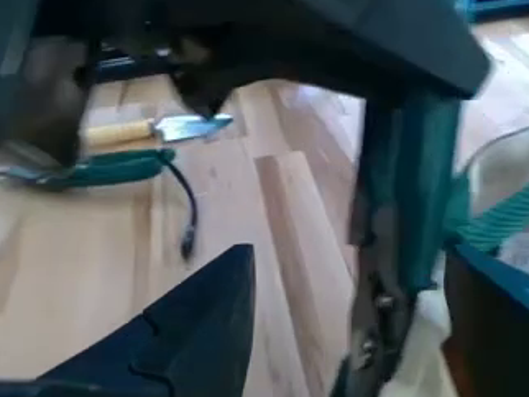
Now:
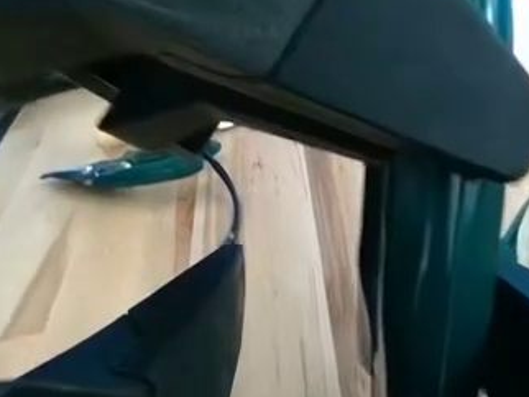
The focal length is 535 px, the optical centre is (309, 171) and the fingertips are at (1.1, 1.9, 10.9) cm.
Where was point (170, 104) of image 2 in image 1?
[252, 58]
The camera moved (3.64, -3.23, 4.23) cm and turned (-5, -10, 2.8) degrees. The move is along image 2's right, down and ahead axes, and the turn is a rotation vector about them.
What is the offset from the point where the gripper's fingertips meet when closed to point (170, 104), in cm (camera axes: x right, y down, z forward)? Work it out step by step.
In image 1: (252, 58)
Lens distortion: small
Without the rotation = (252, 58) rotated by (5, 10, -2.8) degrees = (339, 9)
Shift in x = 339 − 170 = 169 px
Pixels from centre = 339 − 309 = 30 px
Depth = (focal length × move right − pixels from centre × move ahead) / shift = (535 × 3.64 − 30 × 4.23) / 169 = (1947.4 − 126.9) / 169 = 1820.5 / 169 = 10.8 cm
Right of the camera = (x − centre x) × depth / focal length = (170 − 309) × 10.8 / 535 = -2.8 cm
Down from the camera = (y − centre y) × depth / focal length = (104 − 171) × 10.8 / 535 = -1.4 cm
Offset = (right, down, depth) − fingertips = (-2.8, -1.4, 10.8) − (1.1, 1.9, 10.9) = (-3.9, -3.3, -0.1) cm
If I closed now, would that point be between the fingertips? no
